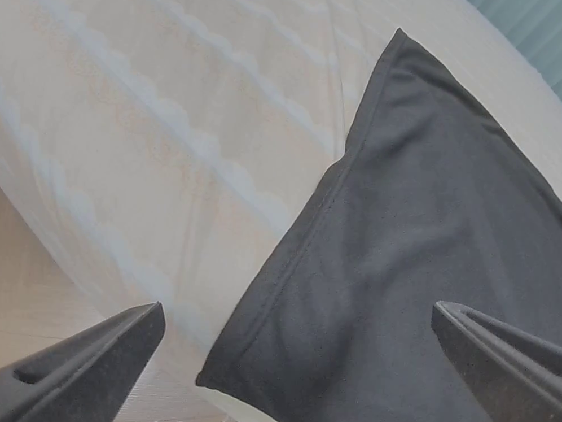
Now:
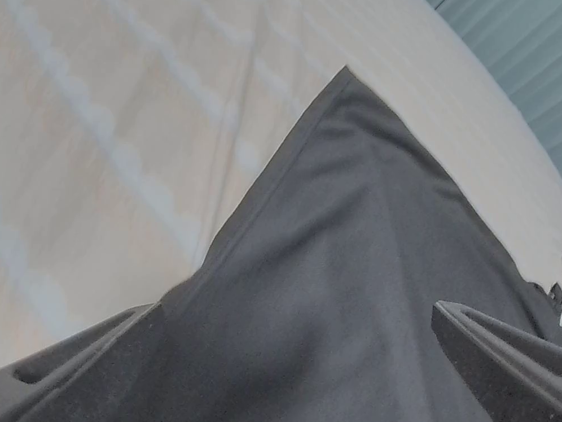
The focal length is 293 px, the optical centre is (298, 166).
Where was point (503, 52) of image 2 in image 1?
[518, 19]
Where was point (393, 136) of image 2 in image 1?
[443, 83]
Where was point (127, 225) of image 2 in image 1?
[284, 131]
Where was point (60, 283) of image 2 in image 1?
[246, 169]
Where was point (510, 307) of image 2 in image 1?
[555, 226]
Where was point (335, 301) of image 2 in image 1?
[430, 191]
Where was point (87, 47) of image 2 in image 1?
[213, 14]
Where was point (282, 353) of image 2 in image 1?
[406, 221]
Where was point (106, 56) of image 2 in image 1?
[229, 21]
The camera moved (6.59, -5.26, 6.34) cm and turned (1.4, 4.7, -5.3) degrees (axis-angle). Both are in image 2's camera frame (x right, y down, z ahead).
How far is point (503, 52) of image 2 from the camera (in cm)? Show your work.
Same point in image 1: (518, 19)
Lens distortion: too large to triangulate
Estimated depth ≈ 121.8 cm
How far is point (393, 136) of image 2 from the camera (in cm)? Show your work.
Same point in image 1: (443, 83)
Lens distortion: too large to triangulate
Estimated depth ≈ 31.1 cm
